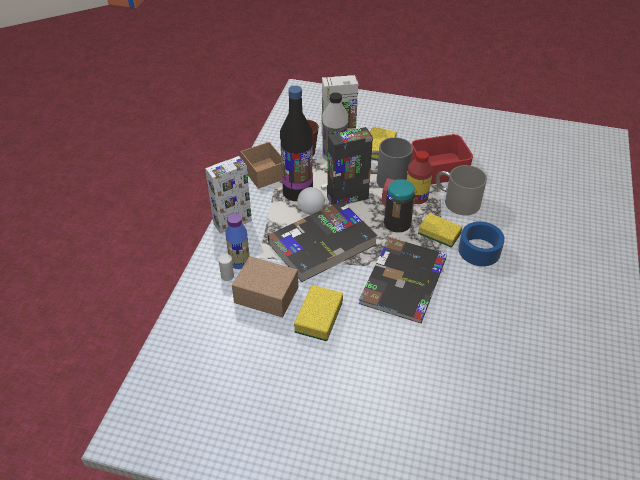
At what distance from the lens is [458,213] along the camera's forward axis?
5.459 ft

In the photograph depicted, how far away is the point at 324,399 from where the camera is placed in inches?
51.38

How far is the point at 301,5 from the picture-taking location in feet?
13.635

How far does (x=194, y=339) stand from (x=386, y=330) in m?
0.397

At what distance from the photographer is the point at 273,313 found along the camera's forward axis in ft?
4.735

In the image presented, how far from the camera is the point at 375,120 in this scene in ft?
6.362

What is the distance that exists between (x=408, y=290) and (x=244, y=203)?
43.3 centimetres

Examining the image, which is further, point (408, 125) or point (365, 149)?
point (408, 125)

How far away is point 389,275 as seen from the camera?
150.9 cm

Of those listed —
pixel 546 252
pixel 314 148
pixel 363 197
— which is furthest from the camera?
pixel 314 148

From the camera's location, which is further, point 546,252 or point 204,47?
point 204,47

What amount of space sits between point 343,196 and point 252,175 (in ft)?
0.803

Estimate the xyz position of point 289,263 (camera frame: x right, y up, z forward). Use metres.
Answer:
(-0.069, -0.053, 1.534)

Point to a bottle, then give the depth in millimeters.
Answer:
(420, 176), 1628 millimeters

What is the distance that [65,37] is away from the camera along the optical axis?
387.7 centimetres

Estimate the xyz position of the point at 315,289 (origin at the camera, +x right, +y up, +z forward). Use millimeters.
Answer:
(-10, -105, 1455)

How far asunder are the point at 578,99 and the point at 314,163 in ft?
7.157

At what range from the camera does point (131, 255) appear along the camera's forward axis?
2690mm

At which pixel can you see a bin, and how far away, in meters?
[261, 162], 1.799 meters
